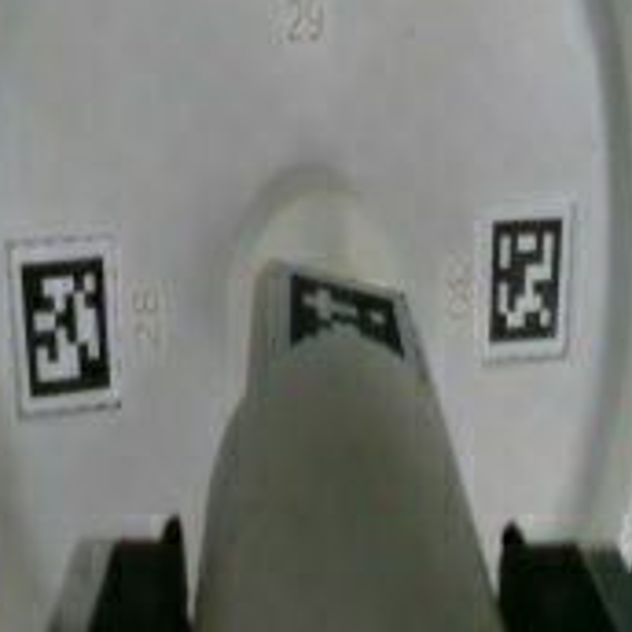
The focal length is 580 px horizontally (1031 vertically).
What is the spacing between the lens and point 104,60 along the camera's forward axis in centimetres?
14.6

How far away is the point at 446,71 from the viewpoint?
0.525ft

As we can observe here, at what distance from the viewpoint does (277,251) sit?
0.15 metres

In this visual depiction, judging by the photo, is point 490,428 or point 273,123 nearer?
point 273,123

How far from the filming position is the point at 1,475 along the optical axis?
0.15 meters

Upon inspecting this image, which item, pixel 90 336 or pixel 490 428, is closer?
pixel 90 336

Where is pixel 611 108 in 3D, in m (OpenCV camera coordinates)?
(0.083, -0.033, 0.165)

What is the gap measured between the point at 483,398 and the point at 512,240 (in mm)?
28

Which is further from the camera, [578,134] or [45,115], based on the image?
[578,134]

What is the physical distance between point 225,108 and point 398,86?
4.7 cm

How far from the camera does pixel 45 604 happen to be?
161 millimetres

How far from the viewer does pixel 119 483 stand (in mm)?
162

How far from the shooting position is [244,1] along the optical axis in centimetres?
14.9

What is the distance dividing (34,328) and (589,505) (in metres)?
0.16

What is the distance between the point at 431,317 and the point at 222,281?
6.1cm

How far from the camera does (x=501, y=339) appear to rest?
17.4cm

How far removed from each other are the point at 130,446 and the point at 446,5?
0.362ft

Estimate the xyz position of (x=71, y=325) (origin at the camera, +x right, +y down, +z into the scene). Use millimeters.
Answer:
(-65, 1, 154)

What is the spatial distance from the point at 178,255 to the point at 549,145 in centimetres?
10.6

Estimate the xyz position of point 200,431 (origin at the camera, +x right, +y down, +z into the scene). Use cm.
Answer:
(-3.3, 1.8, 16.4)

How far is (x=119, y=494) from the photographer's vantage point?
162 mm
